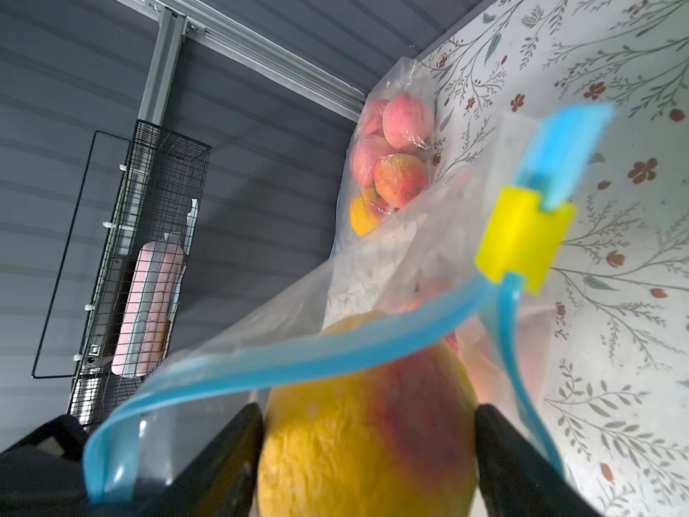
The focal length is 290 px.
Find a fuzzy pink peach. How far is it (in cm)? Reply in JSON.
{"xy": [406, 115], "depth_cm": 37.8}
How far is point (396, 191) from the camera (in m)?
0.375
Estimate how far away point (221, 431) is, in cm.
8.0
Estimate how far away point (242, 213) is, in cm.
58.6
